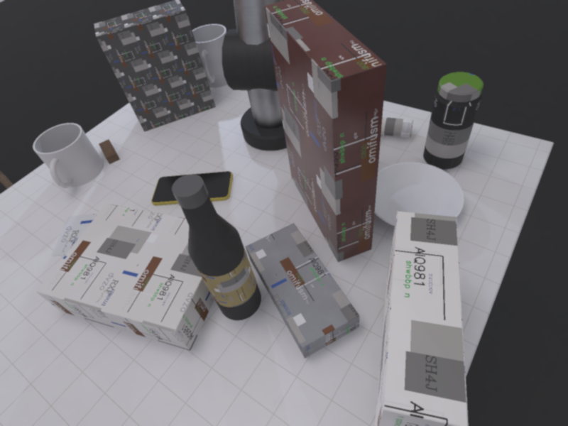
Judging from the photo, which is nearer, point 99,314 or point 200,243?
point 200,243

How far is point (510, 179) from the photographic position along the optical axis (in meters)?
0.609

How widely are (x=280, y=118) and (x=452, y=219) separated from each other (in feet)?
1.344

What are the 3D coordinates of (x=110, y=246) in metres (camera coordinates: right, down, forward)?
(-0.250, 0.049, 0.546)

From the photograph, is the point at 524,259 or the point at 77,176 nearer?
the point at 77,176

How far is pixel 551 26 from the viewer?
219.6cm

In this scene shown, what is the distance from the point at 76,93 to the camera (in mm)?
2414

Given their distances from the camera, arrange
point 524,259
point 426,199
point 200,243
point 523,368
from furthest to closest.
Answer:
point 524,259
point 523,368
point 426,199
point 200,243

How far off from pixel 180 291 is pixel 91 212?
31.3cm

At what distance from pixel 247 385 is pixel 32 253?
44.6cm

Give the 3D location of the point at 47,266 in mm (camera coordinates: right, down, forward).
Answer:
(-385, 87, 616)

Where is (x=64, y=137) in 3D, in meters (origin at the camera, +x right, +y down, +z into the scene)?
(-0.433, -0.149, 0.749)

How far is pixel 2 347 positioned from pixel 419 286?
0.565 metres

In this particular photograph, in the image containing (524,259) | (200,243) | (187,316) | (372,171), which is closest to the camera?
(200,243)

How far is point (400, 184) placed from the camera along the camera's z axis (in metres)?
0.627

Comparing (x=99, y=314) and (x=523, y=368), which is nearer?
(x=99, y=314)

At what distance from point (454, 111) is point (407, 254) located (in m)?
0.290

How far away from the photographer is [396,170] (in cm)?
63.1

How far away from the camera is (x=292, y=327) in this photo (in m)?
0.458

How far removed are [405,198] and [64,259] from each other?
1.702 feet

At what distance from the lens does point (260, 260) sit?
1.730ft

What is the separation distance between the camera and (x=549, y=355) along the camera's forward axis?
3.515 ft

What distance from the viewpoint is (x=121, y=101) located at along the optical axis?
2.280 meters
